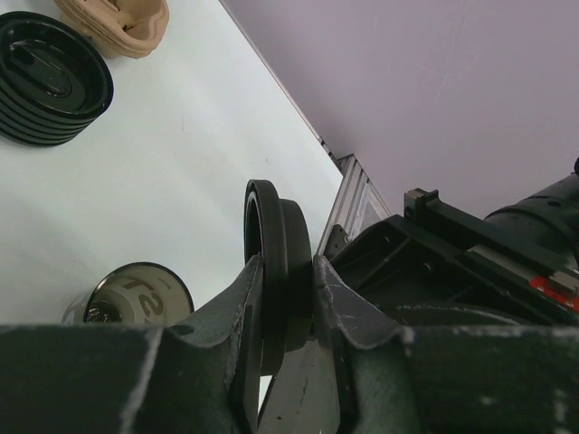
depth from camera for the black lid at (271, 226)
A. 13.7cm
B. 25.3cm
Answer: A
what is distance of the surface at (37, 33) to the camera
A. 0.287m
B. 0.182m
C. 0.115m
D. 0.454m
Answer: A
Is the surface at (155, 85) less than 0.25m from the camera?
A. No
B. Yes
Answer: A
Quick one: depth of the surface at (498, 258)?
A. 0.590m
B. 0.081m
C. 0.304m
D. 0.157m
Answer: D
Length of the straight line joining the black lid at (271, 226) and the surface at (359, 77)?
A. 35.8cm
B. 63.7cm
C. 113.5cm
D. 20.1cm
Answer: B
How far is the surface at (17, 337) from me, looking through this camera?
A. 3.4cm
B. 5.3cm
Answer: A
